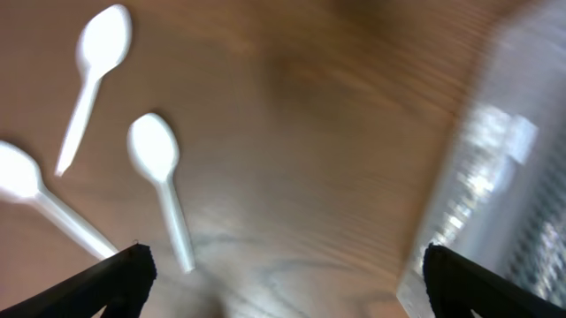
- jaw alignment to the white spoon at pixel (103, 44) (centimetres): left 18.3, up 5.0
- end effector tip to the white plastic utensil at pixel (152, 144) distance (centimetres): 24.8
- remaining gripper advance to the white spoon at pixel (103, 44) (centimetres): 23.5
